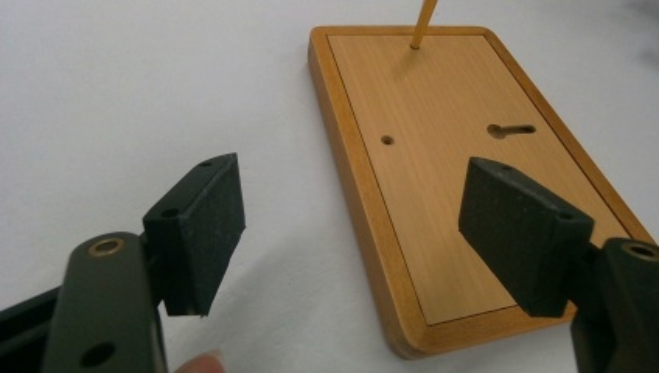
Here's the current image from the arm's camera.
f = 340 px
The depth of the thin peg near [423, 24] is 0.184 m.
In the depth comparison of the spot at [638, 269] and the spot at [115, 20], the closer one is the spot at [638, 269].
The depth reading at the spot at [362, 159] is 0.149 m.
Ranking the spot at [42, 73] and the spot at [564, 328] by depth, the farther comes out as the spot at [42, 73].
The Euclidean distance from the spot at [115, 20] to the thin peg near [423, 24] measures 0.182 m.
